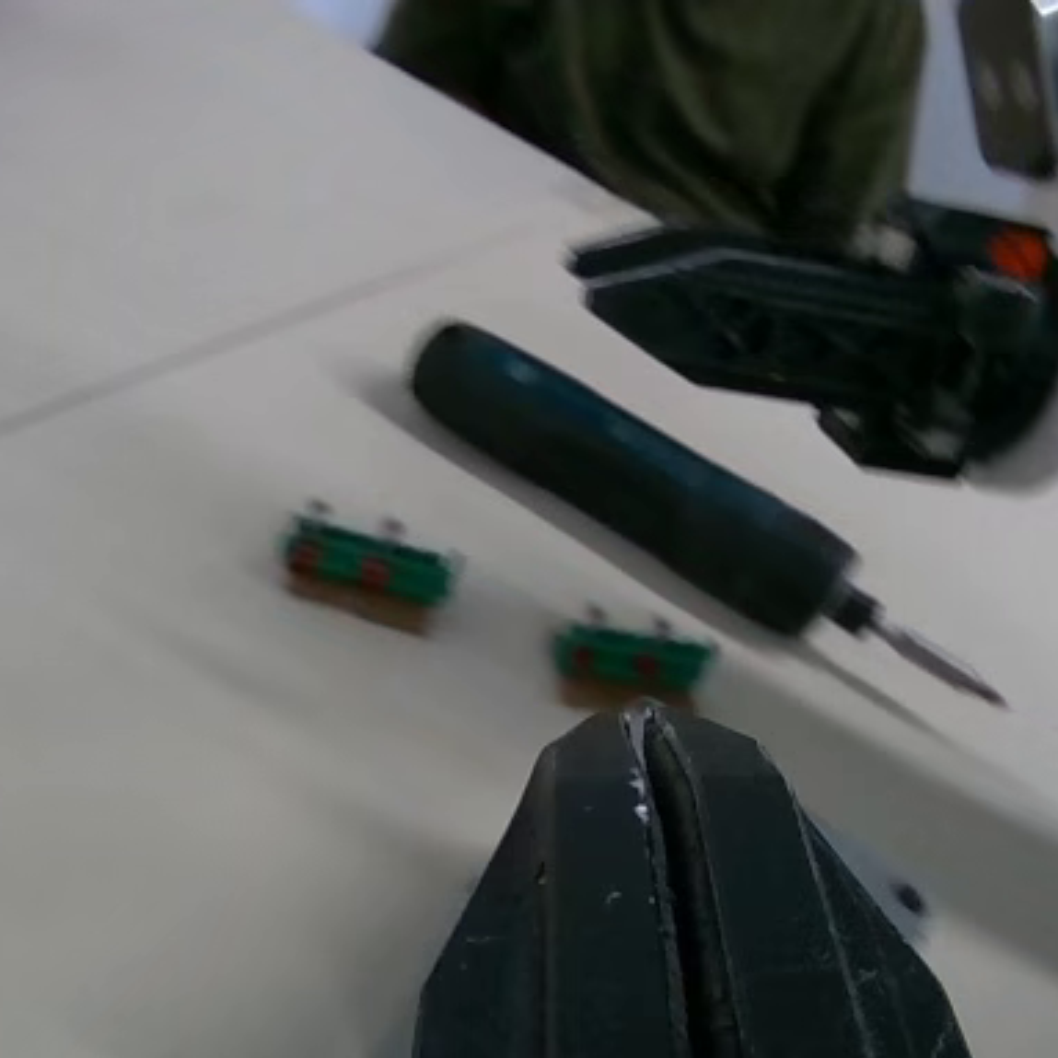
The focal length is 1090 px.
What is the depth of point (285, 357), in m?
0.385
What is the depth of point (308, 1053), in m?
0.202
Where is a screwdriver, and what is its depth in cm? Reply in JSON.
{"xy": [650, 523], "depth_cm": 37.0}
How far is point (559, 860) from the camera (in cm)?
6.8
